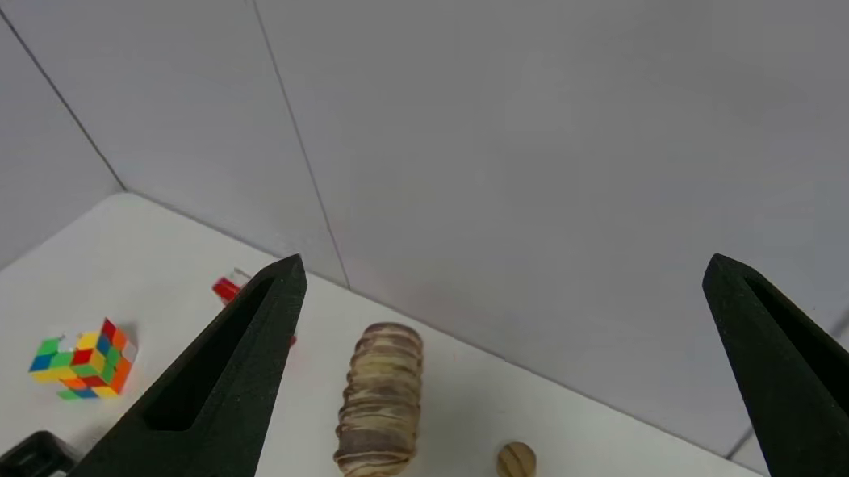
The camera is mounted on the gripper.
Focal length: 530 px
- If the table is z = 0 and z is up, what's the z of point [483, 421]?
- 0 millimetres.
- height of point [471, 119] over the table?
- 264 millimetres.
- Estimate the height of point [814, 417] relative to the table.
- 367 millimetres.
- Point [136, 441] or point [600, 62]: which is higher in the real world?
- Point [136, 441].
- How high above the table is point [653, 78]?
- 313 millimetres.
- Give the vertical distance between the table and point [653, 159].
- 270 millimetres.
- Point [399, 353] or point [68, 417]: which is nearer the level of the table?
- Point [68, 417].
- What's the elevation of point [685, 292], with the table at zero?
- 179 millimetres.
